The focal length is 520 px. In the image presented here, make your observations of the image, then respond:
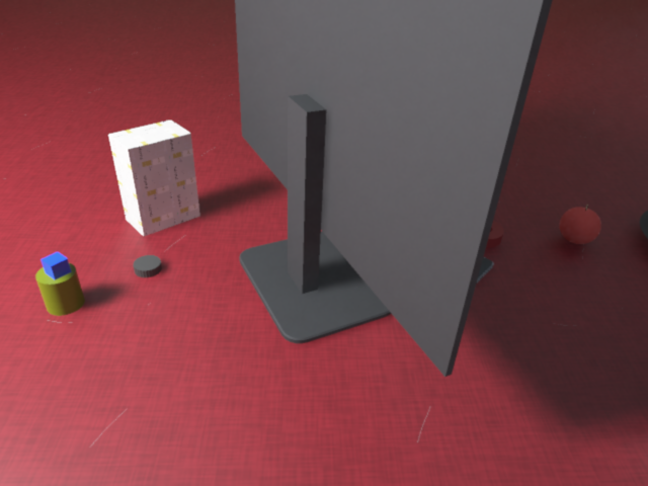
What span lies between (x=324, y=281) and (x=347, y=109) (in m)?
0.293

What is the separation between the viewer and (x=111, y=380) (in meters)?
0.622

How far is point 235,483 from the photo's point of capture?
522mm

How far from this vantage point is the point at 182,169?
0.853 metres

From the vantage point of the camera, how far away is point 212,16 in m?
2.172

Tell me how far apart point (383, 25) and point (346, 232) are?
9.68 inches

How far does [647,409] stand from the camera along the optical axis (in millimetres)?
612

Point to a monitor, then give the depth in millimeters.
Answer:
(383,154), 511 millimeters

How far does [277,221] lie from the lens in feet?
3.014

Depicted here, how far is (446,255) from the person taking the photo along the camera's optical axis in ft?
1.486

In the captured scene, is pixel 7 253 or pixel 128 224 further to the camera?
pixel 128 224

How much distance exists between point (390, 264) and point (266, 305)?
9.48 inches

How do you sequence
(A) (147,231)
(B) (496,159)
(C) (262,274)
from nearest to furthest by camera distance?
(B) (496,159)
(C) (262,274)
(A) (147,231)

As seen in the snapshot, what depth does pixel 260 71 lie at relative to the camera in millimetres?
776

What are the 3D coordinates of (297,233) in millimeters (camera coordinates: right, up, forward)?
(-36, 13, 709)

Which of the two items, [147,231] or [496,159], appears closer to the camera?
[496,159]

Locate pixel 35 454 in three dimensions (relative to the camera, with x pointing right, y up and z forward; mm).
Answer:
(-292, -214, 542)

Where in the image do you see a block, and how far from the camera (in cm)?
[56,265], 67.6 cm

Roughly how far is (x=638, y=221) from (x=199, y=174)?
856mm
